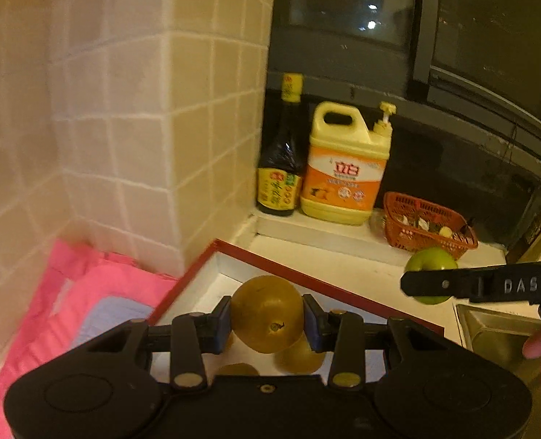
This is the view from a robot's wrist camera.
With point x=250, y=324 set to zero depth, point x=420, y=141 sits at thirty-two centimetres.
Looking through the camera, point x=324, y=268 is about forty-eight centimetres away.
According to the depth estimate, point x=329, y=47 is forty centimetres from the camera.
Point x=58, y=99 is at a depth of twenty-three centimetres.
